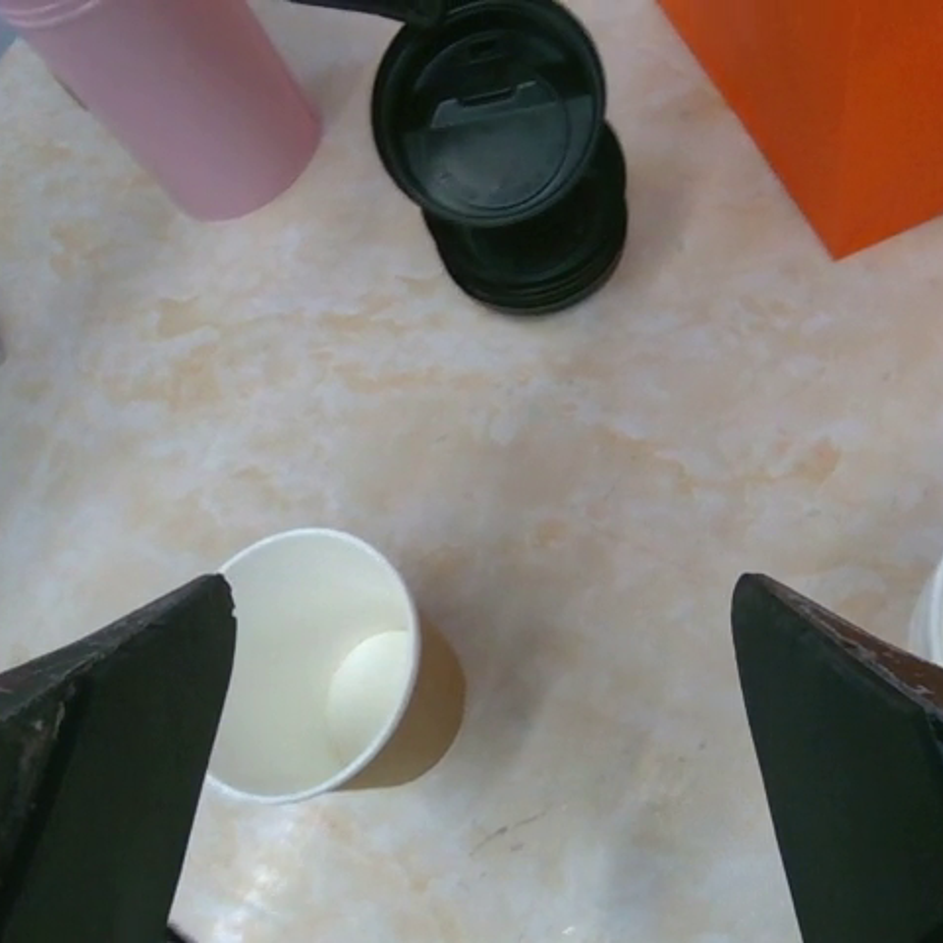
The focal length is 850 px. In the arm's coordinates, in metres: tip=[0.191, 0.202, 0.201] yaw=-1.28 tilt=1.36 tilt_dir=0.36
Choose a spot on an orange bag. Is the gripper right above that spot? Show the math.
Orange bag: at (910, 99)
Where the gripper would land: (648, 762)
Offset right in the picture: about 0.123 m
Offset up in the picture: about 0.206 m
Picture right, in the arm's axes = (cos(yaw), sin(yaw)) = (cos(-1.28), sin(-1.28)) = (0.287, -0.958)
Picture up, in the arm's axes = (-sin(yaw), cos(yaw)) = (0.958, 0.287)
Move = offset right * picture right + offset up * picture up = 0.123 * (0.287, -0.958) + 0.206 * (0.958, 0.287) = (0.233, -0.059) m
New position = tip + move = (0.191, 0.202) + (0.233, -0.059) = (0.424, 0.143) m
Length of the move = sqrt(0.233^2 + (-0.059)^2) = 0.240 m
Lined up (within 0.02 m)? 0.240 >= 0.02, so no
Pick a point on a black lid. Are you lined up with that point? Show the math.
Black lid: at (488, 110)
Where the gripper would land: (648, 762)
Offset right in the picture: about -0.029 m
Offset up in the picture: about 0.232 m
Picture right, in the arm's axes = (cos(yaw), sin(yaw)) = (cos(-1.28), sin(-1.28)) = (0.287, -0.958)
Picture up, in the arm's axes = (-sin(yaw), cos(yaw)) = (0.958, 0.287)
Move = offset right * picture right + offset up * picture up = -0.029 * (0.287, -0.958) + 0.232 * (0.958, 0.287) = (0.214, 0.094) m
New position = tip + move = (0.191, 0.202) + (0.214, 0.094) = (0.405, 0.296) m
Length of the move = sqrt(0.214^2 + 0.094^2) = 0.234 m
Lined up (within 0.02 m)? 0.234 >= 0.02, so no
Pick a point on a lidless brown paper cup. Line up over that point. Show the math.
Lidless brown paper cup: at (321, 659)
Where the gripper would land: (648, 762)
Offset right in the picture: about -0.127 m
Offset up in the picture: about 0.043 m
Picture right, in the arm's axes = (cos(yaw), sin(yaw)) = (cos(-1.28), sin(-1.28)) = (0.287, -0.958)
Picture up, in the arm's axes = (-sin(yaw), cos(yaw)) = (0.958, 0.287)
Move = offset right * picture right + offset up * picture up = -0.127 * (0.287, -0.958) + 0.043 * (0.958, 0.287) = (0.005, 0.134) m
New position = tip + move = (0.191, 0.202) + (0.005, 0.134) = (0.196, 0.336) m
Length of the move = sqrt(0.005^2 + 0.134^2) = 0.134 m
Lined up before the move (within 0.02 m)? 0.134 >= 0.02, so no
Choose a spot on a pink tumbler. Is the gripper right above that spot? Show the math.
Pink tumbler: at (183, 99)
Where the gripper would land: (648, 762)
Offset right in the picture: about -0.196 m
Offset up in the picture: about 0.318 m
Picture right, in the arm's axes = (cos(yaw), sin(yaw)) = (cos(-1.28), sin(-1.28)) = (0.287, -0.958)
Picture up, in the arm's axes = (-sin(yaw), cos(yaw)) = (0.958, 0.287)
Move = offset right * picture right + offset up * picture up = -0.196 * (0.287, -0.958) + 0.318 * (0.958, 0.287) = (0.248, 0.279) m
New position = tip + move = (0.191, 0.202) + (0.248, 0.279) = (0.439, 0.481) m
Length of the move = sqrt(0.248^2 + 0.279^2) = 0.373 m
Lined up (within 0.02 m)? 0.373 >= 0.02, so no
